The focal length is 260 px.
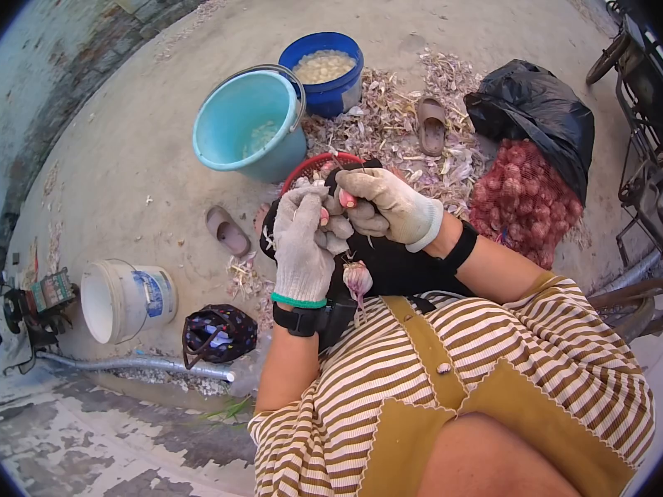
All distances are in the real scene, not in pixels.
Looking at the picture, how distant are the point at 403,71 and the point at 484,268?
0.90 metres

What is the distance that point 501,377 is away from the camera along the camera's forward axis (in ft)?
0.47

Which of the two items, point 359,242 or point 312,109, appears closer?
point 359,242

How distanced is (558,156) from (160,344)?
1.66m

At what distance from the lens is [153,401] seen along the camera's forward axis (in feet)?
2.88

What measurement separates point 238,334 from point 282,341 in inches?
21.35

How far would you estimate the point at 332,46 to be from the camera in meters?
0.66

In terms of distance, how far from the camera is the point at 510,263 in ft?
0.81

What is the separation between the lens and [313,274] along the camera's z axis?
11.19 inches

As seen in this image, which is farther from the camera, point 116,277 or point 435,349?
point 116,277

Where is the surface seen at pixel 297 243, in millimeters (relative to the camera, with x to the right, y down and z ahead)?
(-35, -6, 265)

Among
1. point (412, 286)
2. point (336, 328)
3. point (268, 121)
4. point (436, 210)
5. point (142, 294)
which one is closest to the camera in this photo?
point (436, 210)

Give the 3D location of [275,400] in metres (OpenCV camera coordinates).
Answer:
(-0.069, 0.191, 0.276)

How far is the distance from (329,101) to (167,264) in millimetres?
915

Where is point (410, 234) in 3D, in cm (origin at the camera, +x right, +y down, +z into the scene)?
(9.3, -1.7, 29.0)

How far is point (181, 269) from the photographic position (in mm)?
930

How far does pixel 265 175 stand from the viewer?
76.2 cm

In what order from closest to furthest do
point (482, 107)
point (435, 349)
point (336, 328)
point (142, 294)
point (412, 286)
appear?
point (435, 349), point (336, 328), point (412, 286), point (482, 107), point (142, 294)

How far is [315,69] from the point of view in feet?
2.24

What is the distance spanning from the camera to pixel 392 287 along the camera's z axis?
410 millimetres

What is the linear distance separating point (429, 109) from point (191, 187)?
0.96 m

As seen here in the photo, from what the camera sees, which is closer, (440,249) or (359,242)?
(440,249)

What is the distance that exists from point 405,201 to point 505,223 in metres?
0.62
